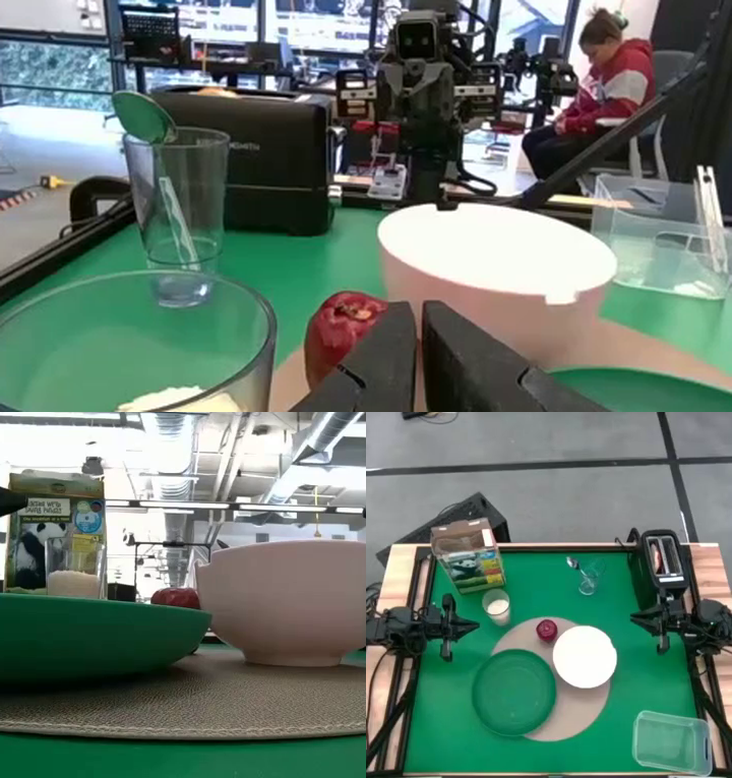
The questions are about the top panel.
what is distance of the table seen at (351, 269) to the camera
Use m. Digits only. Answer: 0.56
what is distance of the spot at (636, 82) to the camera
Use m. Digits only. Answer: 2.82
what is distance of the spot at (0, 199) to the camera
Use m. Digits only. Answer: 3.11
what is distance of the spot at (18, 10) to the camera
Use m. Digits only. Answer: 4.58
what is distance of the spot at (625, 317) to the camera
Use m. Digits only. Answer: 0.50
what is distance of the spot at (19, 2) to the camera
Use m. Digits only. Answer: 4.56
